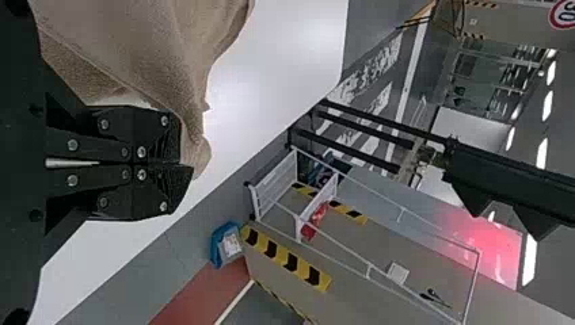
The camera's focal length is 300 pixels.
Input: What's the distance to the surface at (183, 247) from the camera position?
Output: 1.856 metres
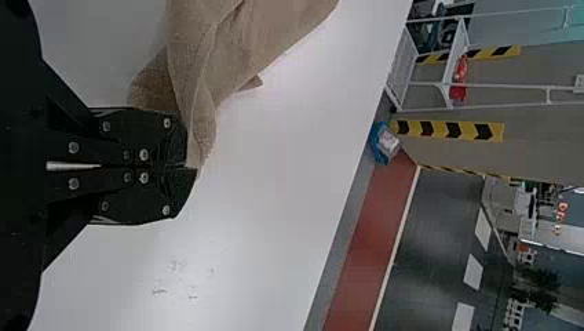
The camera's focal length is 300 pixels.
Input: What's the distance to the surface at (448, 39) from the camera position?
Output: 2.514 metres
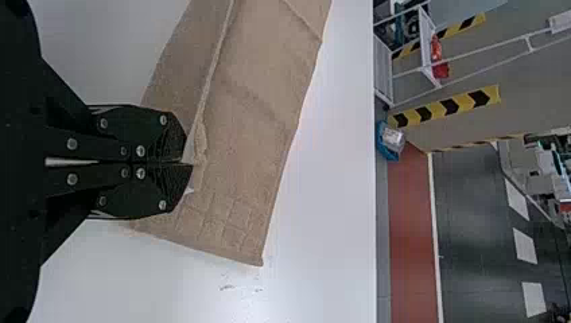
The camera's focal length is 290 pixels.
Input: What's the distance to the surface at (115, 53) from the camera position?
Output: 0.290 metres
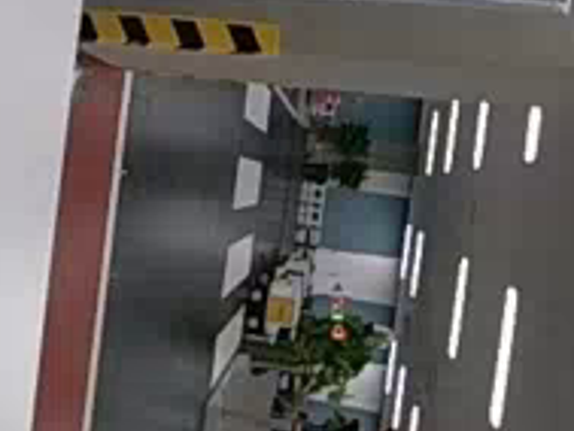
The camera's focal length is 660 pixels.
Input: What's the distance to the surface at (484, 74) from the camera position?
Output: 2.260 metres
